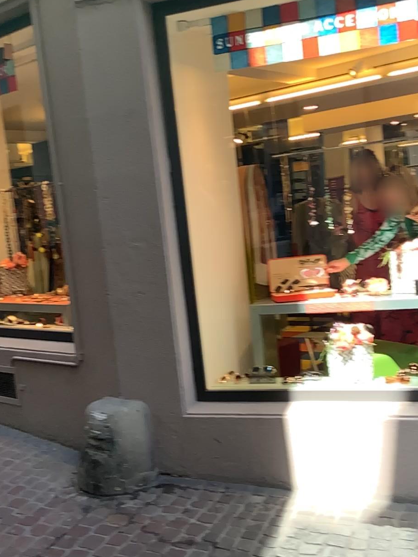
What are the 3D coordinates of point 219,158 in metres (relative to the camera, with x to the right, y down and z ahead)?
(0.07, -0.75, 4.53)

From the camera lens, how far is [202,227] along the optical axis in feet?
14.2

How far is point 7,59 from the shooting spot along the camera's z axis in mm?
4777

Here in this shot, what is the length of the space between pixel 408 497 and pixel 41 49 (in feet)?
10.3

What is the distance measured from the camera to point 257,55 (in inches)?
149

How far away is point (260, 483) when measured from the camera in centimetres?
395

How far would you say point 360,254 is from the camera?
15.0 feet

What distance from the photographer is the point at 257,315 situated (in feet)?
15.5

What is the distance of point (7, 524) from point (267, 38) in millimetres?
2790

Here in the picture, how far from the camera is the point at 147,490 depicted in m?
3.94

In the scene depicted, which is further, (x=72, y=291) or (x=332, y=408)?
(x=72, y=291)

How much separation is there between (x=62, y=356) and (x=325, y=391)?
166cm

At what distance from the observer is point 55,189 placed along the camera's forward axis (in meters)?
4.35

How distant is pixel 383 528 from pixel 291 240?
201 cm

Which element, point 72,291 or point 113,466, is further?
point 72,291

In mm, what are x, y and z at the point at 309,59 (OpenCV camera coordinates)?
(511, -1123, 3708)

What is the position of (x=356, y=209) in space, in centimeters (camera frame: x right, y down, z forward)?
(92, -43, 453)

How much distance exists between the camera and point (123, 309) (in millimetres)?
4072

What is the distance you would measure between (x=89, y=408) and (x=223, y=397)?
742 mm

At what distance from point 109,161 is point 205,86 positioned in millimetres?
889
